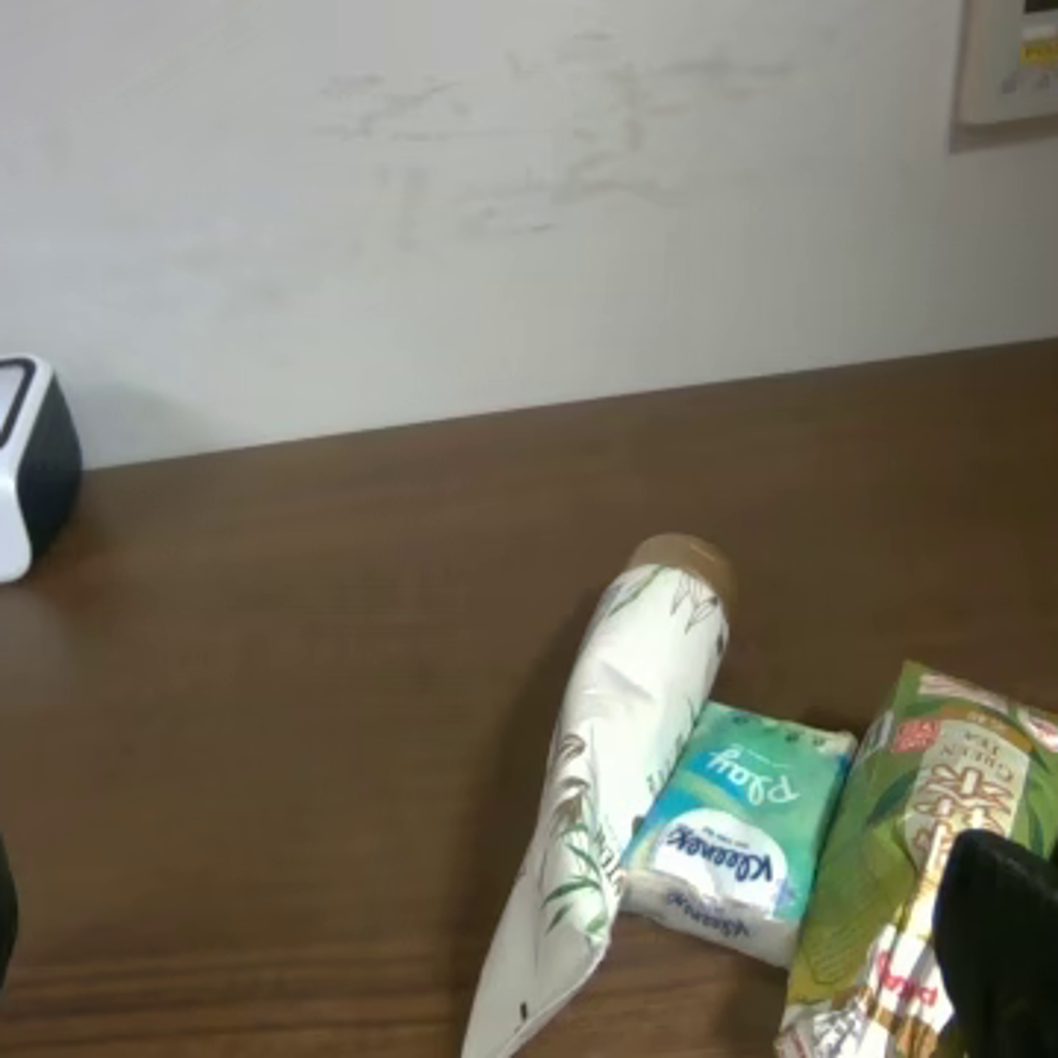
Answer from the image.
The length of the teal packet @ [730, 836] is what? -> ~7.1 centimeters
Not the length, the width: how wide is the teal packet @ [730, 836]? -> ~4.5 centimeters
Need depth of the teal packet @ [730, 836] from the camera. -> ~26.8 centimeters
